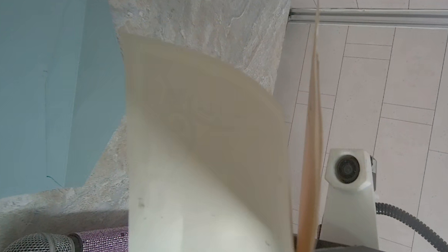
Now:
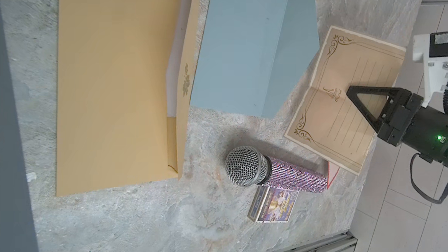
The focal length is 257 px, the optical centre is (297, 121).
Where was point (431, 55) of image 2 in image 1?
moved
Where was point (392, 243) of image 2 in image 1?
out of view
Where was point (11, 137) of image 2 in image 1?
out of view
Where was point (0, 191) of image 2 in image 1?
out of view
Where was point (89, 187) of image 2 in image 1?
out of view
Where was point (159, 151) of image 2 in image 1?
out of view
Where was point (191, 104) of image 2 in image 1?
out of view
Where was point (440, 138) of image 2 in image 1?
moved
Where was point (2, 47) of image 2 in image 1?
out of view
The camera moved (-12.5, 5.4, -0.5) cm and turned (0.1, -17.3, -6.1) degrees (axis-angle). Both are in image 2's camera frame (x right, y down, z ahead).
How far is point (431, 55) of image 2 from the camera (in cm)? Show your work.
In image 1: it moved, so can't triangulate
Depth by eye ≈ 35.0 cm
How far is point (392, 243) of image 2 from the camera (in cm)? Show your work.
In image 1: out of view, so can't triangulate
Depth by eye ≈ 73.5 cm
